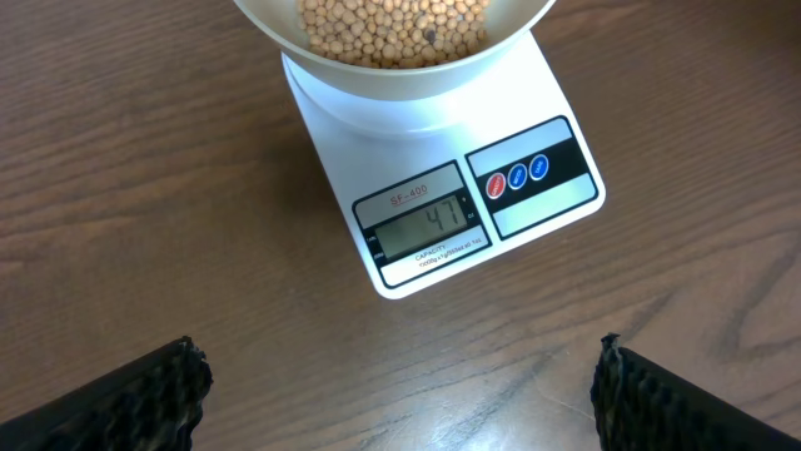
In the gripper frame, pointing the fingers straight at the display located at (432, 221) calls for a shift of 1.7 cm right and 3.1 cm down.
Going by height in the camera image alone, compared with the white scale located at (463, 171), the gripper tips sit lower.
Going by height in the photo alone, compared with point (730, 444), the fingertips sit higher.
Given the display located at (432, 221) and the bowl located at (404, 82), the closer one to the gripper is the bowl.
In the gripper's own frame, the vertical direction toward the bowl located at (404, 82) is up.
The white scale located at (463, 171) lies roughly 16.6 cm from the fingertips.
